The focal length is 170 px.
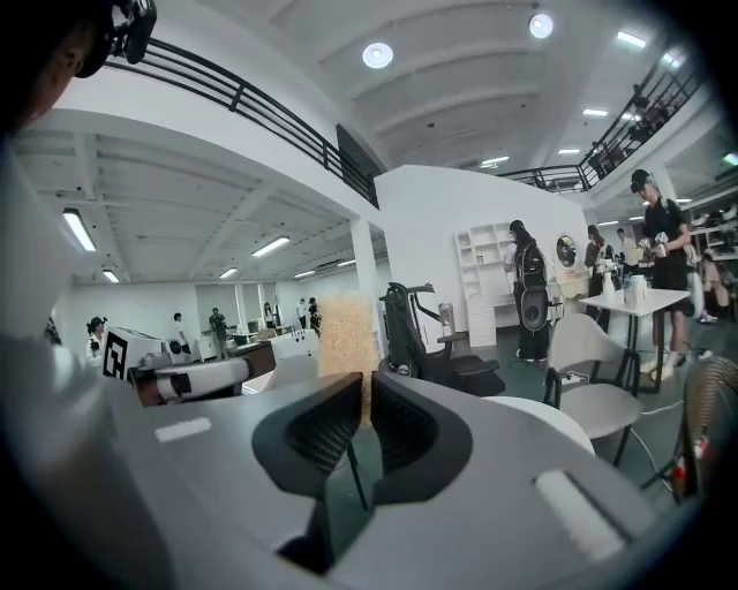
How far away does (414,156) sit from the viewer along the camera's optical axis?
4444 mm

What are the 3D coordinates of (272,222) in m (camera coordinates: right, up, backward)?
(-1.570, 1.093, -2.571)

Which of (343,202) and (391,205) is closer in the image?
(343,202)

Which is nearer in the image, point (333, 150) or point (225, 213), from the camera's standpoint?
point (225, 213)

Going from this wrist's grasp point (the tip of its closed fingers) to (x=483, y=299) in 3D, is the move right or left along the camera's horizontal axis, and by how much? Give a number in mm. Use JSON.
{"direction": "right", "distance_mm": 1671}

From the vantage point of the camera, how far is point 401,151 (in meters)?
4.428

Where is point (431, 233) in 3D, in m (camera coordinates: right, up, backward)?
(1.117, 0.983, -2.891)

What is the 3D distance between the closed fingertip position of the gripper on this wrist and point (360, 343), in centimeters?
1.8

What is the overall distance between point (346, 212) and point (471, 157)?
488.2cm

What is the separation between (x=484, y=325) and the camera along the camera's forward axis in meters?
2.239

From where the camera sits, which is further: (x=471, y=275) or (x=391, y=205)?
(x=391, y=205)

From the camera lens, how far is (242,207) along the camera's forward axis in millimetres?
1804

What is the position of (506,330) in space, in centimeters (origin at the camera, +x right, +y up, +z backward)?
(220.6, -65.3, -232.1)

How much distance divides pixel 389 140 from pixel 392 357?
17.552ft

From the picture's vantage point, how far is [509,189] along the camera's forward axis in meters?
2.187

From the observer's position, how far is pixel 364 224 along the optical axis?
274.1 centimetres

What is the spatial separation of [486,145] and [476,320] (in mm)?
5229

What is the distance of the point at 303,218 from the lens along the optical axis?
8.790 feet

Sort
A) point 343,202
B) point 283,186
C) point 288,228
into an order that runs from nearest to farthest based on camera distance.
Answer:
1. point 283,186
2. point 343,202
3. point 288,228

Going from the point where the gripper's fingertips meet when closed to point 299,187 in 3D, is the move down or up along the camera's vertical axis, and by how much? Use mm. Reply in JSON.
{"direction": "up", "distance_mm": 1202}

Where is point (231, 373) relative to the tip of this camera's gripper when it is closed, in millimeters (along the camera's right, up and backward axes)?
(-120, -26, -22)

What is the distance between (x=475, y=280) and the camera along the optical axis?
2.525 meters

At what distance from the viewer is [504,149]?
140.71 inches

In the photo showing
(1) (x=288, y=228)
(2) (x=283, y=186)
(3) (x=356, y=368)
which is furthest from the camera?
(1) (x=288, y=228)

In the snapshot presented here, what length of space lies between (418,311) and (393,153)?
5.107 metres

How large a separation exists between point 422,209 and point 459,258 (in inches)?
44.22

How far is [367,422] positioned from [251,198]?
7.833 ft
